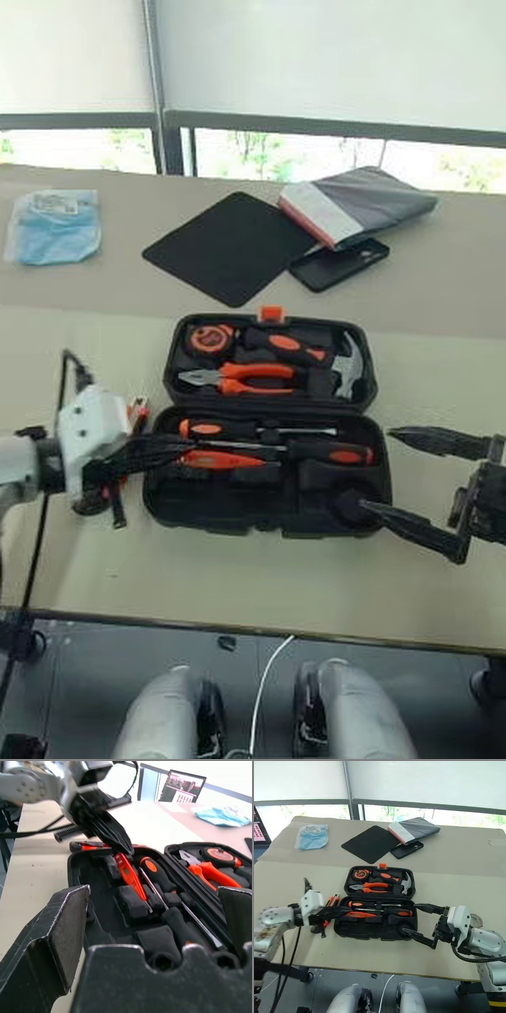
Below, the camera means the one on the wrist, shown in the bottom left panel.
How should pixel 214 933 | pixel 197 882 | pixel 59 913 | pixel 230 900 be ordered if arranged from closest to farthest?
pixel 59 913
pixel 230 900
pixel 214 933
pixel 197 882

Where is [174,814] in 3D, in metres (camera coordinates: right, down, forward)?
(0.150, -0.223, 0.627)

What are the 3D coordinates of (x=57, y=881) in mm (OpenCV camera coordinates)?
(-93, -7, 290)

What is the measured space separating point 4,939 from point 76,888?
0.528ft

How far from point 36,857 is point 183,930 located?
0.824 feet

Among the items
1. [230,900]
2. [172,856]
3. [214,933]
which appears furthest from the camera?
[172,856]

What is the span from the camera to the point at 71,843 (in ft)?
1.135

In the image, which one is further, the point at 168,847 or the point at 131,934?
the point at 168,847

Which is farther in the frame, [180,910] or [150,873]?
[150,873]

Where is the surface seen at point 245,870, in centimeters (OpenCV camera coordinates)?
(18.4, -2.6, 30.6)

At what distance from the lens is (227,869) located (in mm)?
311

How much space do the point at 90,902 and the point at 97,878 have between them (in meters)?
0.054

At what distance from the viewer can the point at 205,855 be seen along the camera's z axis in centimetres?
33.9

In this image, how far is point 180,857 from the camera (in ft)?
1.147

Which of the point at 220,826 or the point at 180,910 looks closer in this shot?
the point at 180,910

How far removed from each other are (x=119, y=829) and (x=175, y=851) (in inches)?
4.82

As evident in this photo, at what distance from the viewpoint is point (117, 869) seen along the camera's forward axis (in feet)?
0.942

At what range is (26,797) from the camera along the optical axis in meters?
0.310

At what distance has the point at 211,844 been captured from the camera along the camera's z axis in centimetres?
37.8

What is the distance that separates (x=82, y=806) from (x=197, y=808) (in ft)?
1.912

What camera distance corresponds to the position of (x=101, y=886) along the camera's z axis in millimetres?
275

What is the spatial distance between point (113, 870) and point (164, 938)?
0.129 meters

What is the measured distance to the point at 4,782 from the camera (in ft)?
0.963
